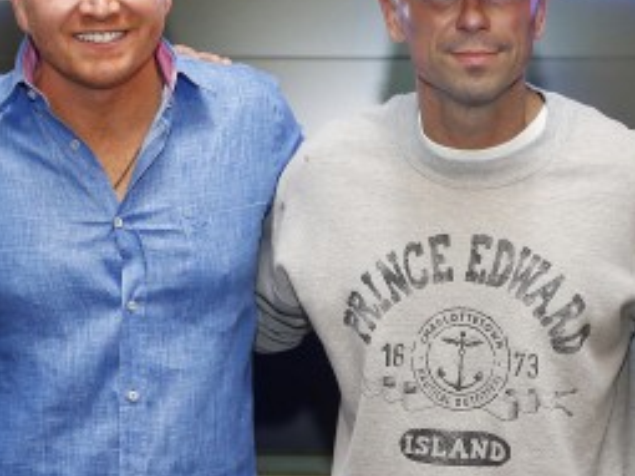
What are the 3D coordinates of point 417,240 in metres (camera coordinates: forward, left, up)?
(2.45, -0.15, 0.00)

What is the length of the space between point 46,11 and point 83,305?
0.43 metres

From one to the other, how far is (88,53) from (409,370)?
650 millimetres

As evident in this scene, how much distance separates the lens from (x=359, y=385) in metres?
2.47

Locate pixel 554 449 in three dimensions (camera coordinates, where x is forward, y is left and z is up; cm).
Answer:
(237, -34, -30)

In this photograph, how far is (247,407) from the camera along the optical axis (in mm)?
2519

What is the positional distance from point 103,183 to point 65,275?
15 centimetres

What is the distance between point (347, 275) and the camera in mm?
2476

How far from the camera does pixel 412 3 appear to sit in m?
2.50

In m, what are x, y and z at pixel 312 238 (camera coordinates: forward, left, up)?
(2.52, 0.01, 0.00)

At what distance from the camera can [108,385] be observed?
2.36 metres

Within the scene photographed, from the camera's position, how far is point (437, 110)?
2.49 meters

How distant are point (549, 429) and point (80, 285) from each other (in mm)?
698

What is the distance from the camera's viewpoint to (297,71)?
13.5 ft

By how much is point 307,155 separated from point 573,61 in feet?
5.46

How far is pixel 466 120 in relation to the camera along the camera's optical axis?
8.02 ft

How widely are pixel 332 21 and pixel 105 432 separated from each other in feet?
6.43

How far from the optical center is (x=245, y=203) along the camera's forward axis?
99.5 inches
